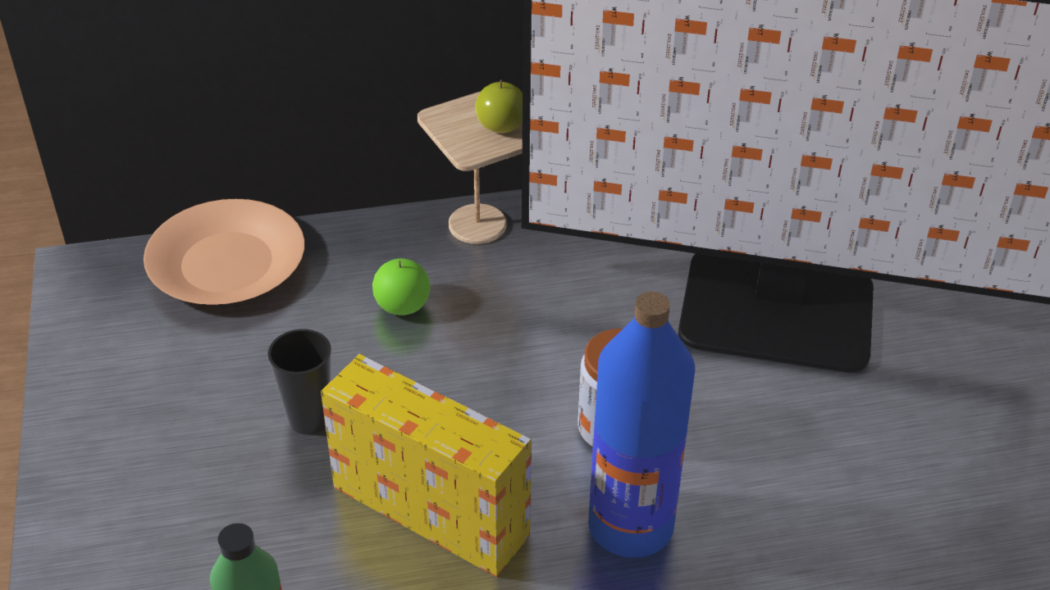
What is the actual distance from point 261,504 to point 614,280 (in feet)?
1.679

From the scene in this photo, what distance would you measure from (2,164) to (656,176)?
81.64 inches

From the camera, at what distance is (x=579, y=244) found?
174.2 centimetres

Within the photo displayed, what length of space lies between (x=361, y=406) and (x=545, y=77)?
1.356 ft

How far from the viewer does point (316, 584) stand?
54.04 inches

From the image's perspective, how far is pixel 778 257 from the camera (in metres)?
1.596

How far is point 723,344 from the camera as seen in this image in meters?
1.603

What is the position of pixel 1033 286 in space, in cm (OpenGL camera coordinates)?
(56.3, 1.0, -154.8)

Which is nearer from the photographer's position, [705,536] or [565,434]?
[705,536]

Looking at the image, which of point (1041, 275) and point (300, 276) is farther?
point (300, 276)

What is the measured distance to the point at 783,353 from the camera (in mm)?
1593

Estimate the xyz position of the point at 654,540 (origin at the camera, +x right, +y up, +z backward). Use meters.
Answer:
(0.128, -0.244, -1.387)

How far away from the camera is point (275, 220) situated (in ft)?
5.725

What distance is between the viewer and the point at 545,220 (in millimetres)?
1632

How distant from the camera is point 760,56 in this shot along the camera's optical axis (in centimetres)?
142.2

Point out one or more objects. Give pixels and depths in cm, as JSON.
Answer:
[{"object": "cup", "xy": [302, 384], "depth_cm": 144.7}, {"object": "plate", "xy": [224, 251], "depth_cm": 172.1}]

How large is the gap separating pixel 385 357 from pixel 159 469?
280mm

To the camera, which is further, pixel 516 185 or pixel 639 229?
pixel 516 185
